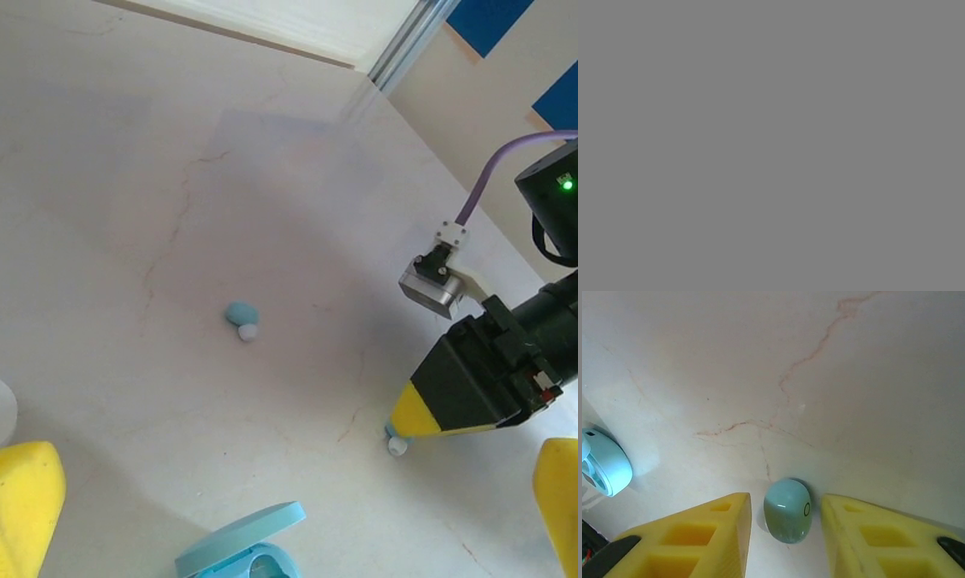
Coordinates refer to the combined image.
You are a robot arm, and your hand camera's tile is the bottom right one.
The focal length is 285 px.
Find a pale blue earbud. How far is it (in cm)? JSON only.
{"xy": [788, 510], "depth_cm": 8.4}
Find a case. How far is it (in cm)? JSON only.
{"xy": [602, 465], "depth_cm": 16.6}
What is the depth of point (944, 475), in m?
0.064
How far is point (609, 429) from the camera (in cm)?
17.7
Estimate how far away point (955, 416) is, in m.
0.057
